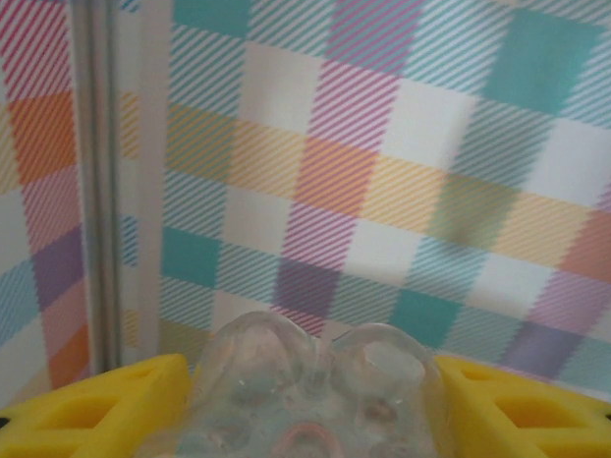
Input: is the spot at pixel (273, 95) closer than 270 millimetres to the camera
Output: No.
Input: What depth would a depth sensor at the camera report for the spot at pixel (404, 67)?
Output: Approximately 416 millimetres.
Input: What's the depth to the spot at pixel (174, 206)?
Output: Somewhere near 533 millimetres.
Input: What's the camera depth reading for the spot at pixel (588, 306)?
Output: I'd say 509 millimetres.
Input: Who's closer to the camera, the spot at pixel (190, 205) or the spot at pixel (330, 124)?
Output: Pretty sure it's the spot at pixel (330, 124).
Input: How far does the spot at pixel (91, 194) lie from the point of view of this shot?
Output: 500 millimetres or so.
